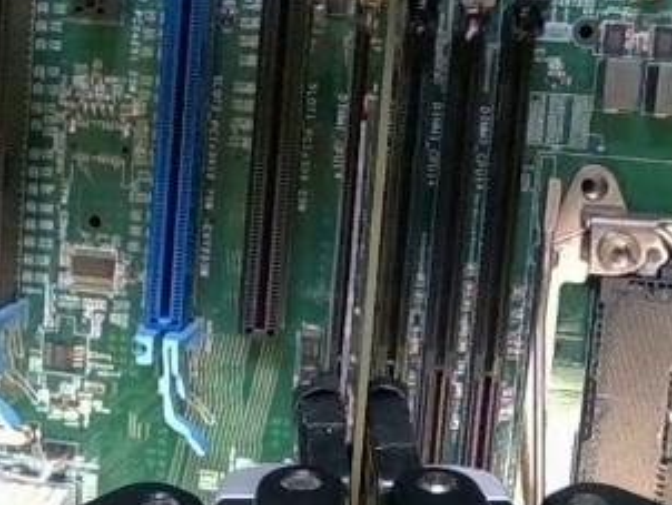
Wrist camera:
[request] Give me the direct distance from the spot at pixel (281,174) to the spot at pixel (107,443). Answer in cm.
[reply] 7.4
[request] Give me the direct distance from the spot at pixel (586,199) to the spot at pixel (548,130). Answer in cm.
[reply] 1.6
[request] Give me the direct distance from the spot at pixel (575,1) to the spot at pixel (450,452). Answer in cm.
[reply] 10.0
[request] Give me the depth of the spot at pixel (70,145). Answer in cm.
[reply] 19.0
